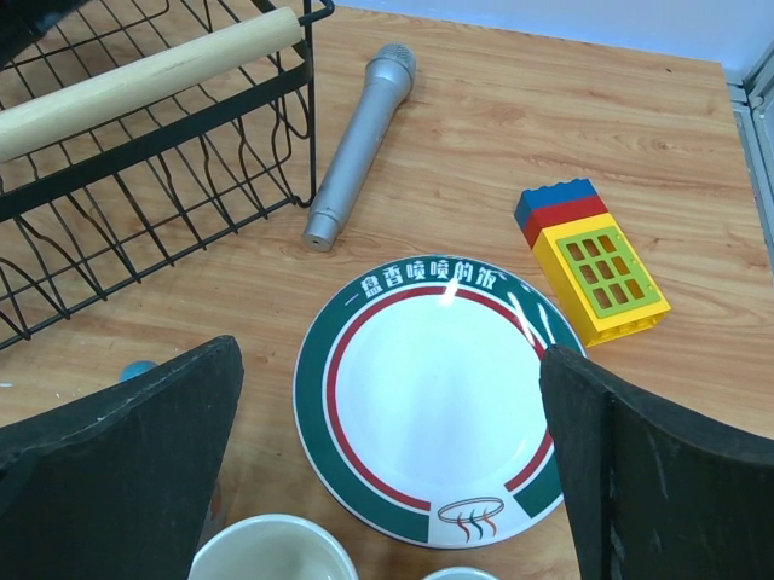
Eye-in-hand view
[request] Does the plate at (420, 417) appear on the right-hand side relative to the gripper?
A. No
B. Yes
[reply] B
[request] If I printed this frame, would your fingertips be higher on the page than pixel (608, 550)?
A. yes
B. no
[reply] A
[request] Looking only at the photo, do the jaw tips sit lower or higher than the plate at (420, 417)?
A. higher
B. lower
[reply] A
